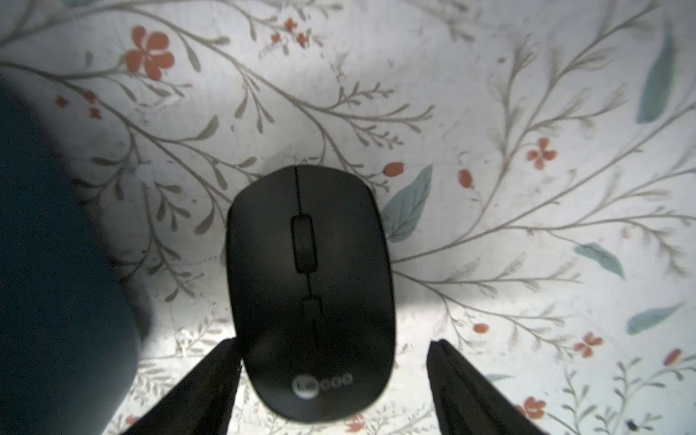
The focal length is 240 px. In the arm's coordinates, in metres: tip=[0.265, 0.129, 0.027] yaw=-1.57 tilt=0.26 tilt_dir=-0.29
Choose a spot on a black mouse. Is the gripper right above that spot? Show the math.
Black mouse: pixel (309, 286)
Spot straight below the gripper: (338, 352)
Offset right in the picture ≈ -0.010 m
Offset up in the picture ≈ 0.031 m
Picture right, in the arm's axes = (cos(yaw), sin(yaw)) = (cos(-1.57), sin(-1.57)) = (0.001, -1.000)
Picture up, in the arm's axes = (-sin(yaw), cos(yaw)) = (1.000, 0.001)
Move = offset right × picture right + offset up × picture up = -0.010 × (0.001, -1.000) + 0.031 × (1.000, 0.001) = (0.031, 0.010) m
Target = tip + move = (0.265, 0.129) + (0.031, 0.010) = (0.296, 0.139) m
Distance to move = √(0.031² + 0.010²) = 0.033 m
Lined up (within 0.02 m)? 0.033 ≥ 0.02, so no
